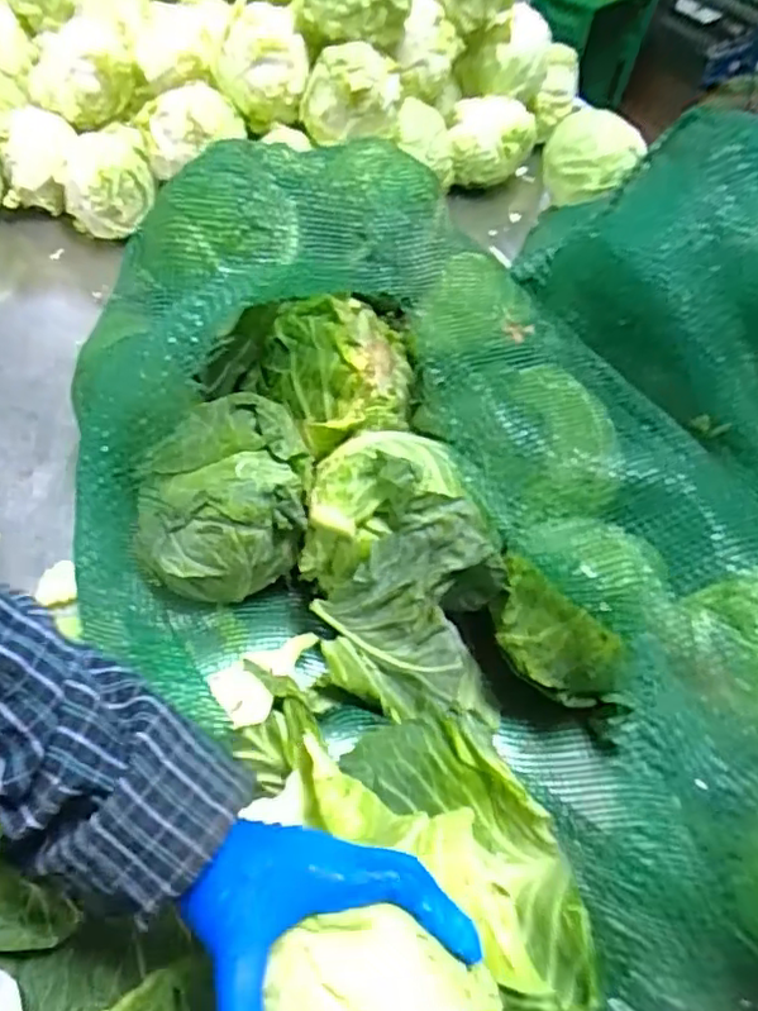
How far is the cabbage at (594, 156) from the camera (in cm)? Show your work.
Endpoints: (542, 153), (646, 153)
True size ≈ 15.3 cm
Size in pixels = 646 − 542 = 104 px
Focal length ≈ 710 px
Distance from the camera = focal length × true size / size in pixels = 710 × 15.3 / 104 = 104.5 cm
